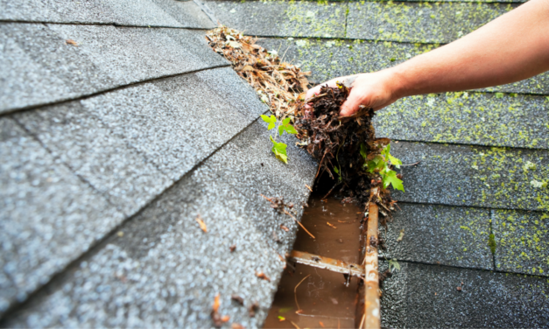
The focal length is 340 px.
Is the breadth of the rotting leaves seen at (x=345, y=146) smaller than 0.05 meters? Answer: No
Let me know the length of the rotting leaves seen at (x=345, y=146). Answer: Approx. 0.238 meters
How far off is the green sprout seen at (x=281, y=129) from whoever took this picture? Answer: Approx. 0.554 meters
